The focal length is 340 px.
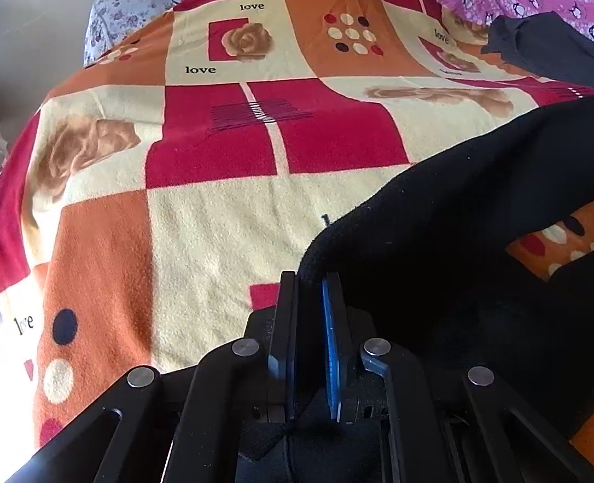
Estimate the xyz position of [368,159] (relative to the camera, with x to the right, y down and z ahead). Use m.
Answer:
(0.070, -0.078, 0.315)

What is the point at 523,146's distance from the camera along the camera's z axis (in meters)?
0.148

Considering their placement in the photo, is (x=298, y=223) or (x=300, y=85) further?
(x=300, y=85)

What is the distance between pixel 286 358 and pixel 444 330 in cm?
14.6

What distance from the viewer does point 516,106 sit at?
1.162ft

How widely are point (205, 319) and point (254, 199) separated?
0.374 feet

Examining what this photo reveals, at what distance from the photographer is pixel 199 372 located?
0.072 m

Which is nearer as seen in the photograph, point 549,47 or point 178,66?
point 178,66

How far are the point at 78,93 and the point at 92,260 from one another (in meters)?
0.376

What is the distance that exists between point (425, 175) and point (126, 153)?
0.303 meters

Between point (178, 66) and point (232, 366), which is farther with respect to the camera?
point (178, 66)

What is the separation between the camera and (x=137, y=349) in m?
0.222

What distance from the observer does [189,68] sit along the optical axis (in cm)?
52.6

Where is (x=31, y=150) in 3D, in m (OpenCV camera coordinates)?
(-0.430, -0.130, 0.402)

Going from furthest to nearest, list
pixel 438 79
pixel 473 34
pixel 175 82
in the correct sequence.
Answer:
pixel 473 34
pixel 438 79
pixel 175 82

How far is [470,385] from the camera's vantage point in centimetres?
6.5

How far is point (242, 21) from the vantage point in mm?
612

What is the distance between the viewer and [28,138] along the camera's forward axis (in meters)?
0.418

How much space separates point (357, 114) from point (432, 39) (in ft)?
2.040

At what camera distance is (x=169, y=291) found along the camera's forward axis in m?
0.259

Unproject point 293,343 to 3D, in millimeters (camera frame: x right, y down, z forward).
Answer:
(-1, 26, 83)

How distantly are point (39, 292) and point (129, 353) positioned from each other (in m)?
0.233

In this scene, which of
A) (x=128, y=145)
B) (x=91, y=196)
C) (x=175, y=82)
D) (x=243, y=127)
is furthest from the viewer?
(x=175, y=82)
